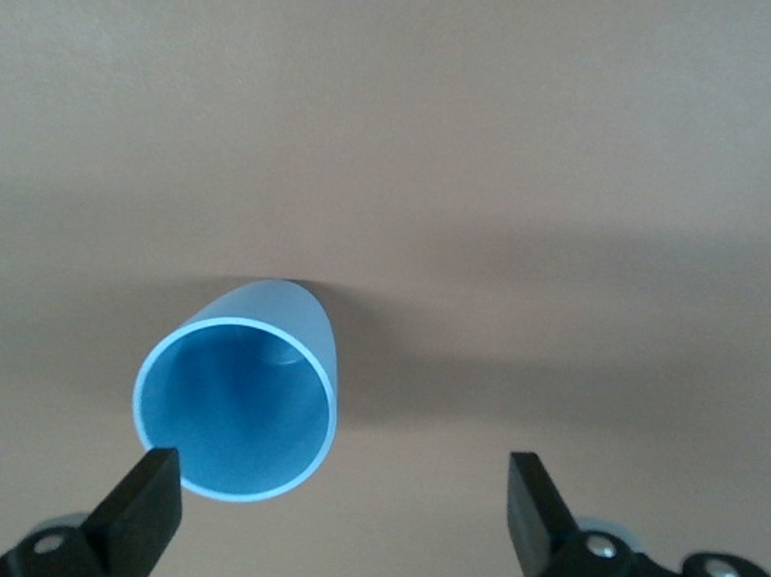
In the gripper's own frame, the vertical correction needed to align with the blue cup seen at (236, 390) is 0.023m down.
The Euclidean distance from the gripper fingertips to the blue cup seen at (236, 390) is 0.147m.
